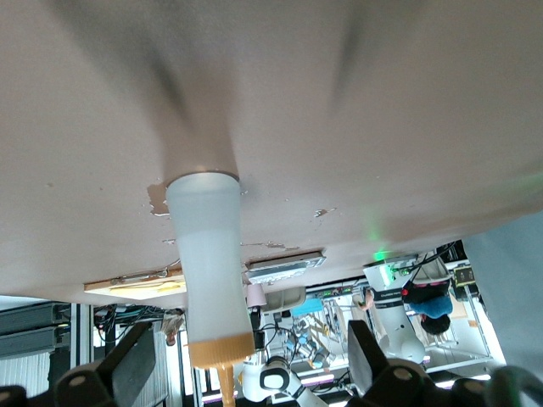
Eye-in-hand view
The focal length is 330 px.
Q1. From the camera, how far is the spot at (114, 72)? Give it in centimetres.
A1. 16.7 centimetres

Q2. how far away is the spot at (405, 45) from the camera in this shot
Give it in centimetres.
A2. 18.5 centimetres

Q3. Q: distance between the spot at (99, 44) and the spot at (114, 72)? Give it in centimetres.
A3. 1.8 centimetres

